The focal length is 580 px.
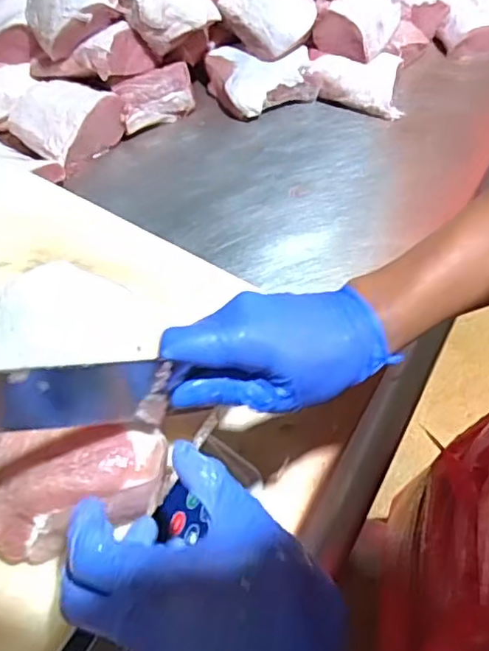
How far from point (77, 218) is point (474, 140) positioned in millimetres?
598

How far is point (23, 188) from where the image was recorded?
558mm

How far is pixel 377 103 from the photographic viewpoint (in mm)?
828

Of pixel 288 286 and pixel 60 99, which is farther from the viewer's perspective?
pixel 60 99

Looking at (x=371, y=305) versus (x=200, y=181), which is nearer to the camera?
(x=371, y=305)

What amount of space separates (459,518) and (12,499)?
25.7 centimetres

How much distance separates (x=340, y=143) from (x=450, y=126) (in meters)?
0.183

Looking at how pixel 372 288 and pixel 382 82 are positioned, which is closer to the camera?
pixel 372 288

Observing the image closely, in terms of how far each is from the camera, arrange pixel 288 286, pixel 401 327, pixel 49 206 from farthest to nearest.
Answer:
pixel 288 286
pixel 49 206
pixel 401 327

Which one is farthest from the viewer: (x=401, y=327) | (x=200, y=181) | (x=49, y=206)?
(x=200, y=181)

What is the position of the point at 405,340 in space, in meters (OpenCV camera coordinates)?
(0.102, 0.009, 0.370)

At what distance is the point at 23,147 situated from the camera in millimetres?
839

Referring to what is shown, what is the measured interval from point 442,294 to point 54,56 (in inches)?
27.52

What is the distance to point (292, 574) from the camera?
32.2 cm

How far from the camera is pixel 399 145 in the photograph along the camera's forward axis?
32.17 inches

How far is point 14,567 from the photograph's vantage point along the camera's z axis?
39.3cm

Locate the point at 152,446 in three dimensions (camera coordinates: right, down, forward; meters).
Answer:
(-0.054, 0.070, 0.378)

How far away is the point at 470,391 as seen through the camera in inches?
59.28

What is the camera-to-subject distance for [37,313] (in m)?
0.421

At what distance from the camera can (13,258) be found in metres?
0.521

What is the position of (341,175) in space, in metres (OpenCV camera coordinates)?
(0.135, -0.209, 0.784)

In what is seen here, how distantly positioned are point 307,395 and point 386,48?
0.719 m

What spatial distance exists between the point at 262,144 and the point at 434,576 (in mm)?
608
